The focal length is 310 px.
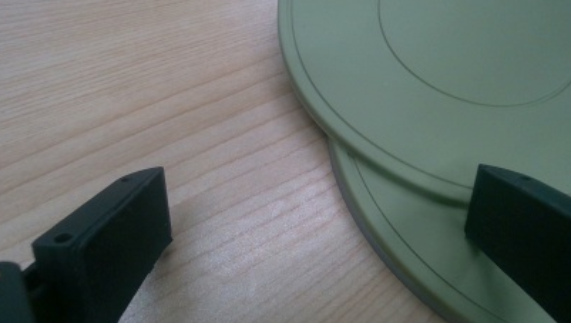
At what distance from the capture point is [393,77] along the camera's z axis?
11.9cm

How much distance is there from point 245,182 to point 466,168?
0.07 meters

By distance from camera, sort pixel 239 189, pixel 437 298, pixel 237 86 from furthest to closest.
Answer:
pixel 237 86
pixel 239 189
pixel 437 298

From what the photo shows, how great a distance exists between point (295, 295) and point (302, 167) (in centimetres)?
4.5

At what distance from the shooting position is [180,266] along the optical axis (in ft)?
0.33

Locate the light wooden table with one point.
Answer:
(126, 96)

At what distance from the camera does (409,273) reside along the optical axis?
0.10m

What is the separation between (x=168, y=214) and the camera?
0.09m

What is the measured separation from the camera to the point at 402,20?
13.3cm

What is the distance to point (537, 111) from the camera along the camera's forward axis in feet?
0.39

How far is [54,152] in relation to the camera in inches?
4.51

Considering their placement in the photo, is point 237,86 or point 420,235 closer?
point 420,235

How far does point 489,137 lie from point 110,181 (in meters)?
0.13

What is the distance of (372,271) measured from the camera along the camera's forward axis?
103 millimetres

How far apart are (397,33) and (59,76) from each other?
0.14 metres

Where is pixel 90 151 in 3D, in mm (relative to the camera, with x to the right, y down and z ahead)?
(-74, -4, 116)

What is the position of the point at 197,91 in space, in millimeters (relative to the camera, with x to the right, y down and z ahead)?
(-38, -30, 131)

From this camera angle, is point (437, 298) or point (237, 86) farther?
point (237, 86)
